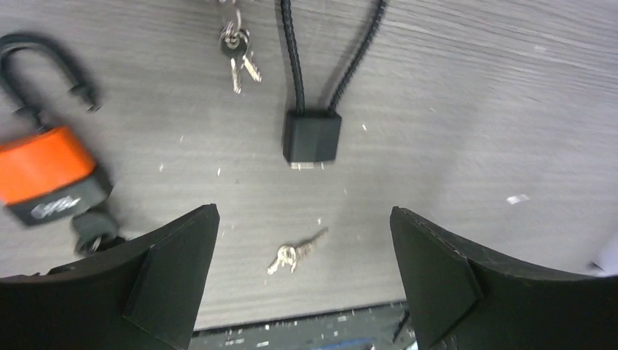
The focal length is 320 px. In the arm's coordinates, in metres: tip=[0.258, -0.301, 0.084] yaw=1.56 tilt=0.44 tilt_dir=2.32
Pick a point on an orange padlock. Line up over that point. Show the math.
Orange padlock: pixel (55, 181)
Spot straight below the gripper: (267, 145)
Gap right in the image ≈ -0.113 m
Gap up in the image ≈ 0.008 m, ignoring height (the point only appears below the landing spot because of the viewpoint)
Image right, in the arm's axes = (cos(yaw), sin(yaw)) = (cos(1.56), sin(1.56)) = (0.011, 1.000)
Image up, in the arm's axes = (-sin(yaw), cos(yaw)) = (-1.000, 0.011)
Move = gap right × image right + gap up × image up = -0.113 × (0.011, 1.000) + 0.008 × (-1.000, 0.011) = (-0.009, -0.113) m
Goal = tip + move = (0.258, -0.301) + (-0.009, -0.113) = (0.249, -0.414) m
Length of the move = √((-0.009)² + (-0.113)²) = 0.113 m
Already lined up (within 0.02 m)? 0.113 ≥ 0.02, so no
